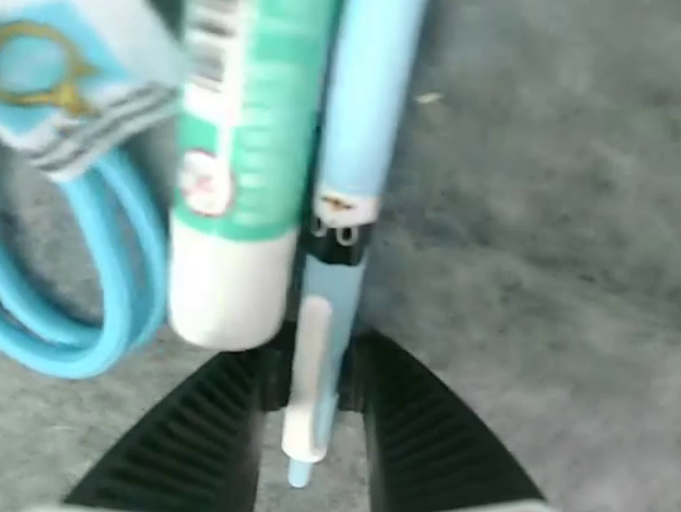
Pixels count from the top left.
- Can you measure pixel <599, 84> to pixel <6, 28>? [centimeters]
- 8.4cm
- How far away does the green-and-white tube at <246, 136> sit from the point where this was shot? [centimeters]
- 7.9cm
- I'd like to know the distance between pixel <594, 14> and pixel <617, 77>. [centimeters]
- 1.1cm
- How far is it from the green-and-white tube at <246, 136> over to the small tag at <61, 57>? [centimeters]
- 2.7cm
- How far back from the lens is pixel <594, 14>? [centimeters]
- 8.3cm
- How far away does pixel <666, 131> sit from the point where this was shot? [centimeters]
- 9.1cm
